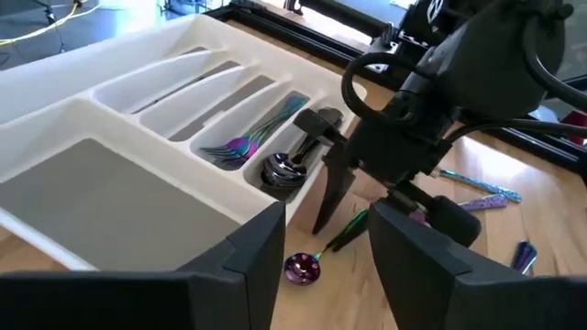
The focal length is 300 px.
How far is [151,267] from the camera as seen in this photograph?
0.771 ft

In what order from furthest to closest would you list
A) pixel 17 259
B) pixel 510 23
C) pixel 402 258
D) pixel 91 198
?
pixel 91 198, pixel 17 259, pixel 510 23, pixel 402 258

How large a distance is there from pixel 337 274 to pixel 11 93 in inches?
13.50

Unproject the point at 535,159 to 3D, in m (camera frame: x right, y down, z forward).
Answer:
(0.420, -0.016, 0.516)

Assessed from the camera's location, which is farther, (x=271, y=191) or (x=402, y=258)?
(x=271, y=191)

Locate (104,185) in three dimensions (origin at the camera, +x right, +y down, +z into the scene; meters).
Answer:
(-0.179, 0.016, 0.274)

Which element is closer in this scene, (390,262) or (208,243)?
(390,262)

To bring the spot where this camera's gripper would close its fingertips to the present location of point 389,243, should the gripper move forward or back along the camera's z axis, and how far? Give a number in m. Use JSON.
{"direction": "back", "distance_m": 0.030}

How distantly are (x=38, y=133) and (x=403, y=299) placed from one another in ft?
1.100

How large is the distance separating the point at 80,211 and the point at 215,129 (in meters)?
0.143

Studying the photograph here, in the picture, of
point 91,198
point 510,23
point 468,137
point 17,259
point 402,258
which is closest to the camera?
point 402,258

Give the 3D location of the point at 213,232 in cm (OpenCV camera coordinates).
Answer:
(-7.5, 5.8, 26.8)

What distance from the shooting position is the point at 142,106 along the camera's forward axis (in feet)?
1.124

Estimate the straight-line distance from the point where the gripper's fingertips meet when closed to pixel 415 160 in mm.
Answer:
138

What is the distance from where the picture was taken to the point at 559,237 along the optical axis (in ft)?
1.263

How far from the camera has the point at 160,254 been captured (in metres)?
0.244

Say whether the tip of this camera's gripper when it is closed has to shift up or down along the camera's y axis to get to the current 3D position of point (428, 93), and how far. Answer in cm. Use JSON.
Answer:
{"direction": "up", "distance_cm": 7.6}

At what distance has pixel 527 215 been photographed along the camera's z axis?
1.317 feet

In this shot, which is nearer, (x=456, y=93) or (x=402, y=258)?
(x=402, y=258)

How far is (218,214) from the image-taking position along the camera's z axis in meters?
0.282

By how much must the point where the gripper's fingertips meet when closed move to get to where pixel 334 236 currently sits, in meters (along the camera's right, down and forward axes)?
(0.029, 0.050, 0.194)

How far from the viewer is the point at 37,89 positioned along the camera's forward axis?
0.939ft

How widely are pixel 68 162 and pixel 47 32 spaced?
8.626ft

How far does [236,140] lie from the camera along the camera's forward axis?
35.0 centimetres

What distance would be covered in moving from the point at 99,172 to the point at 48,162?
4.5cm

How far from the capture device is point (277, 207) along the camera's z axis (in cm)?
9.9

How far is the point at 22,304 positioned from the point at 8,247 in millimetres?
265
